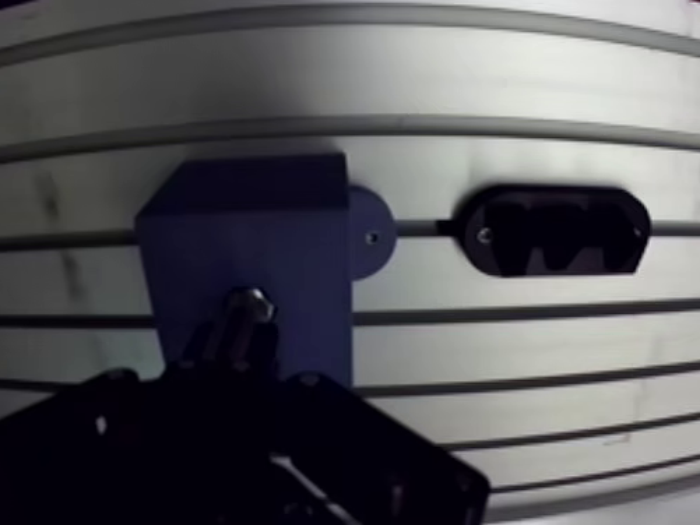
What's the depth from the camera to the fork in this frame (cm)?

I can't spot any fork.

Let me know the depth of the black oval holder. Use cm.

22.6cm

